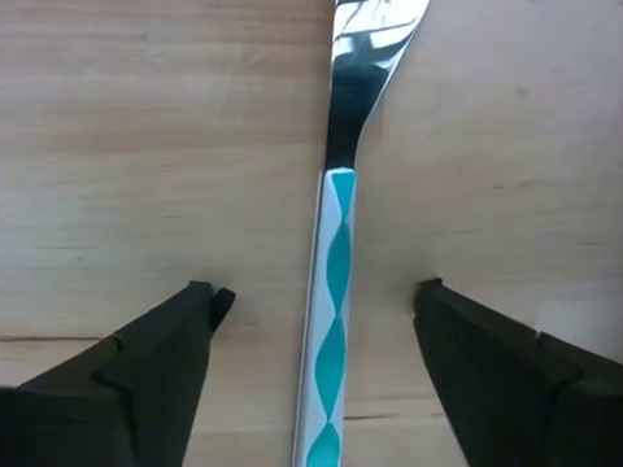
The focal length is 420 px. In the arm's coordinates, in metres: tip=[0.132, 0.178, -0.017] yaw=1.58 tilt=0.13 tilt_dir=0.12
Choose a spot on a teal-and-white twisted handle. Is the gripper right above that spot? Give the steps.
Teal-and-white twisted handle: pixel (318, 446)
Spot straight below the gripper: (325, 303)
Gap right in the image: about 0.000 m
Gap up in the image: about -0.049 m
Image right, in the arm's axes = (cos(yaw), sin(yaw)) = (cos(1.58), sin(1.58)) = (-0.009, 1.000)
Image up, in the arm's axes = (-sin(yaw), cos(yaw)) = (-1.000, -0.009)
Move = gap right * image right + gap up * image up = 0.000 * (-0.009, 1.000) + (-0.049) * (-1.000, -0.009) = (0.049, 0.000) m
Goal = tip + move = (0.132, 0.178) + (0.049, 0.000) = (0.181, 0.178) m
Distance to move = sqrt(0.049^2 + 0.000^2) = 0.049 m
Lined up (within 0.02 m)? 0.049 >= 0.02, so no
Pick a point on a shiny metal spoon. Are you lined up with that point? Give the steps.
Shiny metal spoon: pixel (377, 23)
Spot straight below the gripper: (325, 303)
Gap right in the image: about 0.007 m
Gap up in the image: about 0.065 m
Image right, in the arm's axes = (cos(yaw), sin(yaw)) = (cos(1.58), sin(1.58)) = (-0.009, 1.000)
Image up, in the arm's axes = (-sin(yaw), cos(yaw)) = (-1.000, -0.009)
Move = gap right * image right + gap up * image up = 0.007 * (-0.009, 1.000) + 0.065 * (-1.000, -0.009) = (-0.065, 0.006) m
Goal = tip + move = (0.132, 0.178) + (-0.065, 0.006) = (0.067, 0.184) m
Distance to move = sqrt((-0.065)^2 + 0.006^2) = 0.065 m
Lined up (within 0.02 m)? 0.065 >= 0.02, so no
